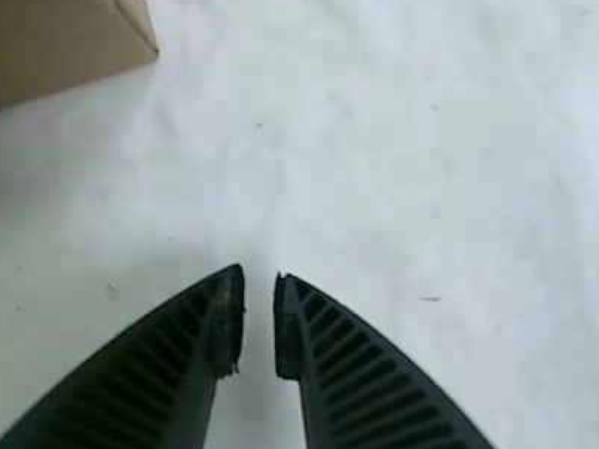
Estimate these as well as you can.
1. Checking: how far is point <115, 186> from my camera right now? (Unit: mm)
Depth: 188 mm.
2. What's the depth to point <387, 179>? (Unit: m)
0.184 m.
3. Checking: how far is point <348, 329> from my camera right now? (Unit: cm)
Maybe 12.2 cm.
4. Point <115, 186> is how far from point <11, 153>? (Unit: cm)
Roughly 3.2 cm.
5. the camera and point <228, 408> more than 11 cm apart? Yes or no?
Yes
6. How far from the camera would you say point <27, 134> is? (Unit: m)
Point <27, 134> sits about 0.191 m away.
